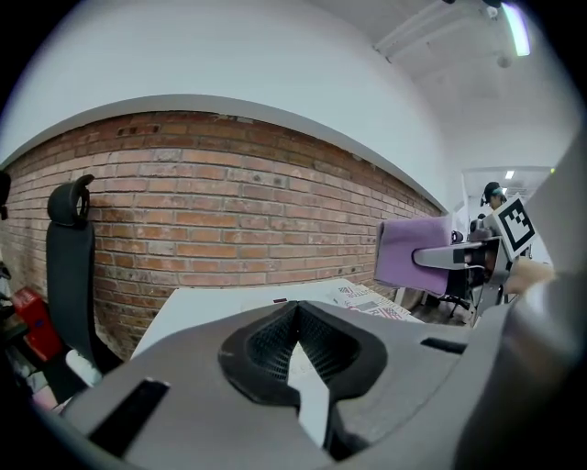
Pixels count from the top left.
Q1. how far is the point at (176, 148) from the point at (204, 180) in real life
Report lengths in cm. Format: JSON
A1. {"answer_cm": 18.3}

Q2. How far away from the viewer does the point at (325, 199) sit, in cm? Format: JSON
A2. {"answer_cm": 65.5}

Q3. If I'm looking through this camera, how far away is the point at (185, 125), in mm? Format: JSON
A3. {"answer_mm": 375}

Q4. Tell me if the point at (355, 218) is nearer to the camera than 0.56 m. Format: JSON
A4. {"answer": false}

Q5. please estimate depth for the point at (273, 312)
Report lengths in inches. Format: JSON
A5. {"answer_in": 3.5}

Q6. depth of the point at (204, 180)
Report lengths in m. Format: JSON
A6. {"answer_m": 0.444}

